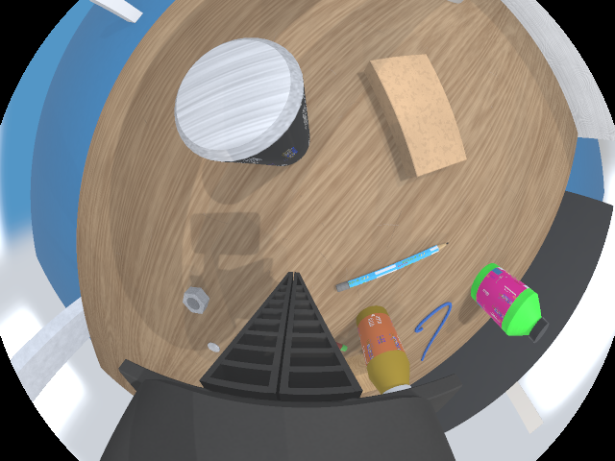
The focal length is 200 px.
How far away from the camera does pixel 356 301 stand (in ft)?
0.767

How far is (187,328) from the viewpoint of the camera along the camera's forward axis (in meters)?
0.265

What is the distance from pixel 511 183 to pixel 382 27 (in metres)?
0.270

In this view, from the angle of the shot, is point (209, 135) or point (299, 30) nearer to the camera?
point (209, 135)

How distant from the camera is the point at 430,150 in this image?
0.155 m

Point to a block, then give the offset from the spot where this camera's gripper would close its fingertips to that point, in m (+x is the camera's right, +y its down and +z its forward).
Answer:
(360, 372), offset (0.085, 0.175, 0.108)

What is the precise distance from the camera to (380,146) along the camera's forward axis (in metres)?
0.181

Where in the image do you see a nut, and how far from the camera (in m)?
(199, 297), 0.225 m

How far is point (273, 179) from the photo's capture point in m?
0.194

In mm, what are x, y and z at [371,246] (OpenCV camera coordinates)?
(70, 17, 212)

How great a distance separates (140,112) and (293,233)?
0.262 metres

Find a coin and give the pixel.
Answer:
[213, 347]

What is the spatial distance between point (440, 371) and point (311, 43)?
0.838 meters

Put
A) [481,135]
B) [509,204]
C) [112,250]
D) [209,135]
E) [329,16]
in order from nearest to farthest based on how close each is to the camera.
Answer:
[209,135], [329,16], [481,135], [509,204], [112,250]

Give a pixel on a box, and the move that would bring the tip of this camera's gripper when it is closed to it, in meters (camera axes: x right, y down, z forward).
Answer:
[416,112], offset (0.109, -0.137, 0.020)

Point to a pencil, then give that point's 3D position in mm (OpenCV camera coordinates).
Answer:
[389,268], at (92, 43, 211)

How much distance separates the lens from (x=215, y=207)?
0.205 meters

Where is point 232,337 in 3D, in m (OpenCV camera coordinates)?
(-0.114, 0.163, 0.262)

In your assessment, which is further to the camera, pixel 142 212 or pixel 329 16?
pixel 142 212

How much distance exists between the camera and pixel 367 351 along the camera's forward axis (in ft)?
0.592

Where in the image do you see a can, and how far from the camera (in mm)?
(244, 105), 56 mm

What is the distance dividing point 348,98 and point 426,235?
0.172m

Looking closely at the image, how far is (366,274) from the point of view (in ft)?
0.729
